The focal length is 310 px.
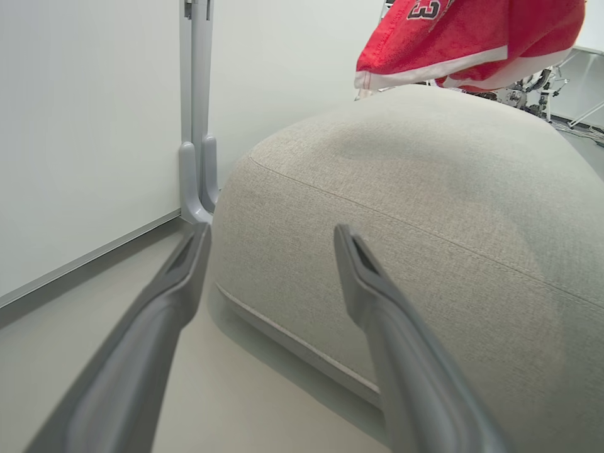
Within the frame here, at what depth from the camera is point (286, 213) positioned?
1.222ft

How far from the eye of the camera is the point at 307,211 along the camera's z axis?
0.36 m

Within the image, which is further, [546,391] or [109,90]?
[109,90]

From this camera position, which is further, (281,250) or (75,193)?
(75,193)

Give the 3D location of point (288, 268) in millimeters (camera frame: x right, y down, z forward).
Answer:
(-17, 53, 389)

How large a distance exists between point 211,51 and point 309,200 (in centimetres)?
43.1

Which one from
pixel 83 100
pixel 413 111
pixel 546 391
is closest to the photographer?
pixel 546 391

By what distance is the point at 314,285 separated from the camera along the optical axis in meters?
0.38

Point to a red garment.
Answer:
(465, 38)

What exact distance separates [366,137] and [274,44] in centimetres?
46.8

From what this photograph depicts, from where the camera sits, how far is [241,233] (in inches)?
16.04

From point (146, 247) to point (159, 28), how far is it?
0.45 metres

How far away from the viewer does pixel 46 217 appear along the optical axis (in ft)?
1.39

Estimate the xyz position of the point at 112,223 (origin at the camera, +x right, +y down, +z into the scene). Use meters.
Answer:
(-0.358, -0.005, 0.540)

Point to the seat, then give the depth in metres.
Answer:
(427, 208), 0.346 metres

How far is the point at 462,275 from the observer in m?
0.32

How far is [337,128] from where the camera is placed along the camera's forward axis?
46.9 cm

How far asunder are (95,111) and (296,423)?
22.11 inches

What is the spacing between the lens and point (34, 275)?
1.447ft
